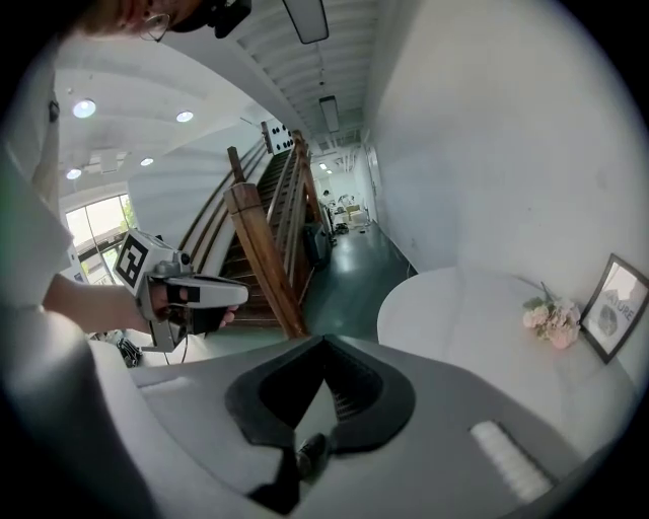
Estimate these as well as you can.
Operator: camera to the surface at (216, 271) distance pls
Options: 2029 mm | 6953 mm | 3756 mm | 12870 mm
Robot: 2029 mm
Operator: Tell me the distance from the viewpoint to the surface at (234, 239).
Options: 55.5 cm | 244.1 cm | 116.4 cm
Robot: 244.1 cm
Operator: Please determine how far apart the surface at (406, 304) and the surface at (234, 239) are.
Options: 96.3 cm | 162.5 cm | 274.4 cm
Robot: 274.4 cm
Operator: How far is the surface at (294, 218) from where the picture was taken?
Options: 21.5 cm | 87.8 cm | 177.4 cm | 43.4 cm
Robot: 177.4 cm
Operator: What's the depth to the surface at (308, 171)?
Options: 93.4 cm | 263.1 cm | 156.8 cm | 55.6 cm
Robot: 263.1 cm
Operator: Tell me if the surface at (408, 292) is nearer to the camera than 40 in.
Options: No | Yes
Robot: Yes
